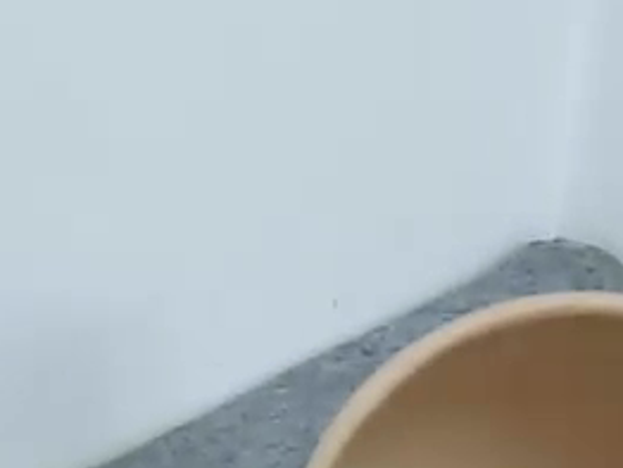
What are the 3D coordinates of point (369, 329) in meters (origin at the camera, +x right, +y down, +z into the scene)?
(0.033, 0.053, 0.603)

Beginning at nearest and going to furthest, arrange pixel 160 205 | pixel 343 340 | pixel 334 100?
pixel 160 205 < pixel 334 100 < pixel 343 340

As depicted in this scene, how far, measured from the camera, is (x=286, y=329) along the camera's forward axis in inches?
21.95

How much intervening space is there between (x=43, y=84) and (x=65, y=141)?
0.025 metres

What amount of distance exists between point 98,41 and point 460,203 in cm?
26.1

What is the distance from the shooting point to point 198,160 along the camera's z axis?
0.479 metres

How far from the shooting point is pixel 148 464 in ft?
1.622

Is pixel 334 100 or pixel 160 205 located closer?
pixel 160 205

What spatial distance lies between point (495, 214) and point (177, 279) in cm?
23.3

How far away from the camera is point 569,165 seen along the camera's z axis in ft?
2.225

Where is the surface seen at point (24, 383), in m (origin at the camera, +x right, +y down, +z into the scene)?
(-0.121, 0.063, 0.457)

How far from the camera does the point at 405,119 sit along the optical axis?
1.843 feet

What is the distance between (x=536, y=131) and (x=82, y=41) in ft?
1.029

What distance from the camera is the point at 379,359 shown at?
57.1 cm

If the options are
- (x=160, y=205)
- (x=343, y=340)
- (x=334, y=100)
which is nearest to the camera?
(x=160, y=205)

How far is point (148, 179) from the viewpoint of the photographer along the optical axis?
46.4cm

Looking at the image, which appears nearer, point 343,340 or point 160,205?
point 160,205

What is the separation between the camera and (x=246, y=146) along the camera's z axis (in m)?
0.495

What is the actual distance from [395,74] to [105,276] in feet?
0.591

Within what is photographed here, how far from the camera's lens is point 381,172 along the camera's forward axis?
56.5 cm

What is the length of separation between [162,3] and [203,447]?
202 millimetres

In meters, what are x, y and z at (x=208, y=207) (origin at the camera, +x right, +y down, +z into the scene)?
(-0.046, -0.011, 0.493)
